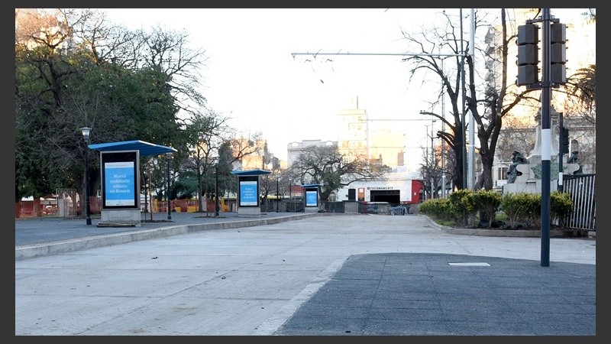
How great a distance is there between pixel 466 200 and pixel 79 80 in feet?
79.7

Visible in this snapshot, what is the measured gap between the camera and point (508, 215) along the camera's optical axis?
2452 cm

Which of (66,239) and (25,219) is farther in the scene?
(25,219)

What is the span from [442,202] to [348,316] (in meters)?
32.5

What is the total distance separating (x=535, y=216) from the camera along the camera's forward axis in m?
23.8

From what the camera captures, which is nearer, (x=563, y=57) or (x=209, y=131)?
(x=563, y=57)

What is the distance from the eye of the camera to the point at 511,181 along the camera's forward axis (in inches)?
1485

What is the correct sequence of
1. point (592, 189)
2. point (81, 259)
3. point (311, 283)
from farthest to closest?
point (592, 189) → point (81, 259) → point (311, 283)

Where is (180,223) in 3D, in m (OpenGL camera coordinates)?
(-5.63, -2.32, -30.55)

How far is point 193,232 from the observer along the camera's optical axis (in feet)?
90.5

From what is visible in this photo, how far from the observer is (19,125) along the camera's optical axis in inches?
1478

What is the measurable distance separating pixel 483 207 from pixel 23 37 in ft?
84.7

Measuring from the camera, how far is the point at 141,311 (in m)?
8.52

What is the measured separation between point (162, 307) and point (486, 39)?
32.9 m

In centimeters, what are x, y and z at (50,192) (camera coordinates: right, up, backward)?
(-1762, -140, -4688)

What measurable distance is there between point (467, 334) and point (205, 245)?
13.3 metres

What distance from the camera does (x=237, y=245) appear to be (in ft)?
63.9

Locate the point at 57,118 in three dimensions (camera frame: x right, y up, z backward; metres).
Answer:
(-13.59, 2.95, -37.16)

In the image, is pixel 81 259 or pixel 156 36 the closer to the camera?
pixel 81 259

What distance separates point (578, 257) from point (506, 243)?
16.2 feet

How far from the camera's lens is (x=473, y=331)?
7.12 meters

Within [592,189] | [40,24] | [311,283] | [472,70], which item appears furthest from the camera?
[40,24]

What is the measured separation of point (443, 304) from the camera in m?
8.66
